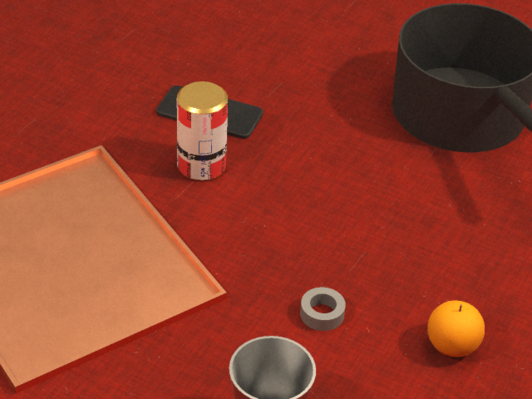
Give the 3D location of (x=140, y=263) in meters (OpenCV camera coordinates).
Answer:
(-0.155, 0.079, 1.579)

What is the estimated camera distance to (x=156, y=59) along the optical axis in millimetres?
1895

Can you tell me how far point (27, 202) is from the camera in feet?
5.417

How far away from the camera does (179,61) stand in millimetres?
1893

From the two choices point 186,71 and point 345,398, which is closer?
point 345,398

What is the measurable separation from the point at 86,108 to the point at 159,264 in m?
0.331

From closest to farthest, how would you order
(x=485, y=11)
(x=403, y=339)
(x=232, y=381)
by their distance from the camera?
(x=232, y=381) → (x=403, y=339) → (x=485, y=11)

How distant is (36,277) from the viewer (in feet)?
5.099

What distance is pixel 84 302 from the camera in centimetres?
152.6

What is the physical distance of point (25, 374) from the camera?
56.78 inches

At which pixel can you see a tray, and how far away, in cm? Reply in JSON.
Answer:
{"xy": [86, 268], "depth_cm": 156.9}

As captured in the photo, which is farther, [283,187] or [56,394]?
[283,187]

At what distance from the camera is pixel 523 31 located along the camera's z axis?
5.929ft

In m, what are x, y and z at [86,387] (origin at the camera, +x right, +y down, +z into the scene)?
(-0.202, 0.213, 1.436)

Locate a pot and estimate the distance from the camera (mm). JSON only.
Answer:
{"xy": [465, 60], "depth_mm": 1895}

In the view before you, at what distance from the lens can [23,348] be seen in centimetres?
147.0

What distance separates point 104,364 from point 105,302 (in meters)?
0.094

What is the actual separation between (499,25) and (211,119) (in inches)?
18.94

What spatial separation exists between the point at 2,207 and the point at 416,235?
1.762ft
